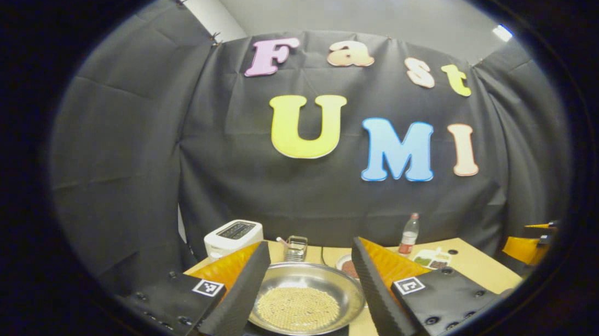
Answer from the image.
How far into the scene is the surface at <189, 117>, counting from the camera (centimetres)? 84.2 centimetres
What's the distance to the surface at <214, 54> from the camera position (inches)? 33.8 inches
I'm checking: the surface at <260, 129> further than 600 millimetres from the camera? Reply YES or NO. YES
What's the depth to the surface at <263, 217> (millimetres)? 821 millimetres
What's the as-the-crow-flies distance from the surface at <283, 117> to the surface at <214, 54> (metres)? 0.811 metres
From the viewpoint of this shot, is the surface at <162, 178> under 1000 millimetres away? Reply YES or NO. YES
